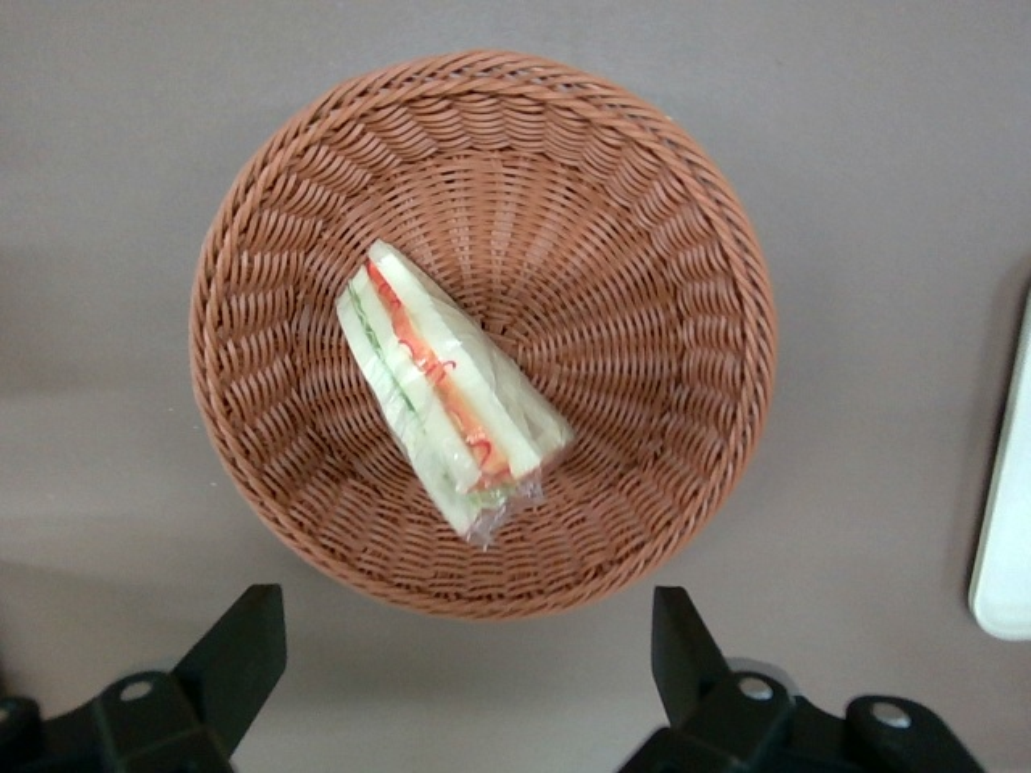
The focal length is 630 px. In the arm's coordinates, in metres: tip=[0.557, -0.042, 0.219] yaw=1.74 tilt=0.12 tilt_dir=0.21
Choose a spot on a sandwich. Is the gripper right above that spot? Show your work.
Sandwich: at (443, 387)
Spot straight below the gripper: (486, 461)
Error right in the image ≈ -0.019 m
Error up in the image ≈ 0.023 m
Image right, in the arm's axes = (cos(yaw), sin(yaw)) = (cos(1.74), sin(1.74)) = (-0.168, 0.986)
Image up, in the arm's axes = (-sin(yaw), cos(yaw)) = (-0.986, -0.168)
Move = error right · image right + error up · image up = -0.019 · (-0.168, 0.986) + 0.023 · (-0.986, -0.168) = (-0.019, -0.023) m
Target = tip + move = (0.557, -0.042) + (-0.019, -0.023) = (0.538, -0.065) m
Distance to move = √((-0.019)² + (-0.023)²) = 0.030 m
Lined up (within 0.02 m)? 0.030 ≥ 0.02, so no
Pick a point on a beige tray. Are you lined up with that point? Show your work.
Beige tray: at (1002, 483)
Spot straight below the gripper: (486, 461)
Error right in the image ≈ 0.317 m
Error up in the image ≈ -0.072 m
Image right, in the arm's axes = (cos(yaw), sin(yaw)) = (cos(1.74), sin(1.74)) = (-0.168, 0.986)
Image up, in the arm's axes = (-sin(yaw), cos(yaw)) = (-0.986, -0.168)
Move = error right · image right + error up · image up = 0.317 · (-0.168, 0.986) + (-0.072) · (-0.986, -0.168) = (0.018, 0.325) m
Target = tip + move = (0.557, -0.042) + (0.018, 0.325) = (0.575, 0.283) m
Distance to move = √(0.018² + 0.325²) = 0.325 m
Lined up (within 0.02 m)? 0.325 ≥ 0.02, so no
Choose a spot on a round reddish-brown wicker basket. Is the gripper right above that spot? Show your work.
Round reddish-brown wicker basket: at (645, 305)
Spot straight below the gripper: (486, 461)
Error right in the image ≈ 0.084 m
Error up in the image ≈ 0.046 m
Image right, in the arm's axes = (cos(yaw), sin(yaw)) = (cos(1.74), sin(1.74)) = (-0.168, 0.986)
Image up, in the arm's axes = (-sin(yaw), cos(yaw)) = (-0.986, -0.168)
Move = error right · image right + error up · image up = 0.084 · (-0.168, 0.986) + 0.046 · (-0.986, -0.168) = (-0.059, 0.075) m
Target = tip + move = (0.557, -0.042) + (-0.059, 0.075) = (0.498, 0.033) m
Distance to move = √((-0.059)² + 0.075²) = 0.095 m
Lined up (within 0.02 m)? 0.095 ≥ 0.02, so no
